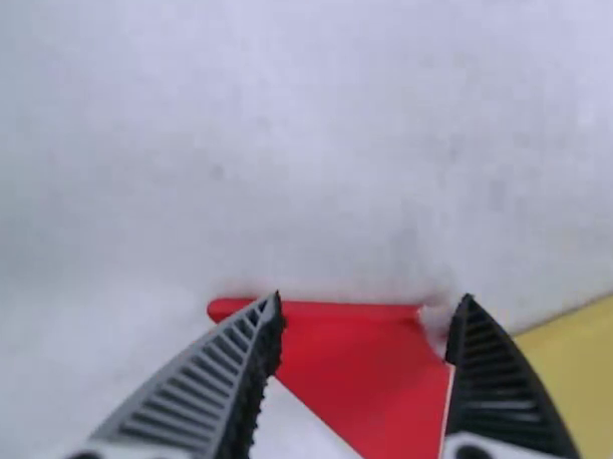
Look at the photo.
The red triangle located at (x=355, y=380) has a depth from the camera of 13.1 cm.
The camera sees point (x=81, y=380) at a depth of 13.5 cm.
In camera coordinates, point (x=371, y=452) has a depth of 14.0 cm.
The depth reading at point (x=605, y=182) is 11.3 cm.
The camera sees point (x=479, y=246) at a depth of 12.0 cm.
